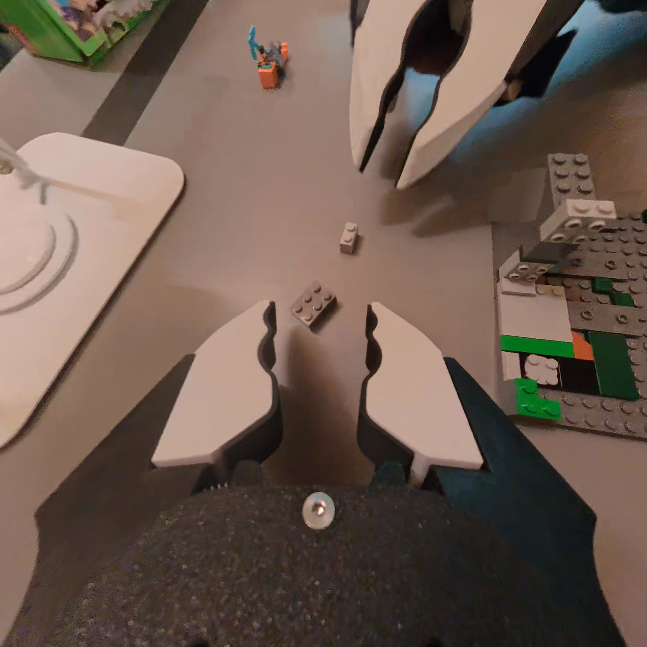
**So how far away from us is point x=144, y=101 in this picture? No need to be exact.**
Somewhere near 25 cm.

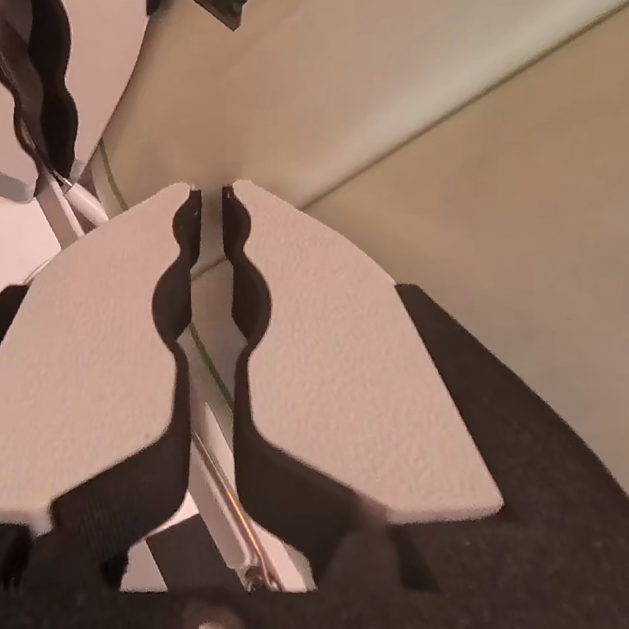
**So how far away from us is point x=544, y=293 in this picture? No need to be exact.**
Somewhere near 12 cm.

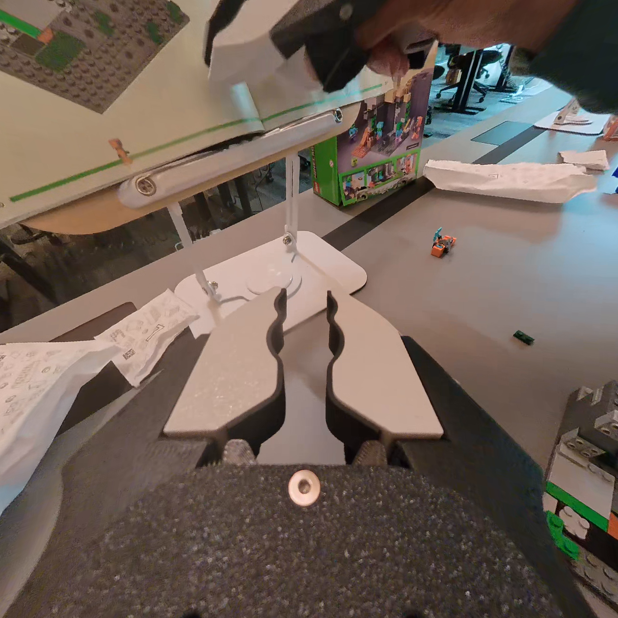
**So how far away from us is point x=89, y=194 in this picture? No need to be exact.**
Somewhere near 16 cm.

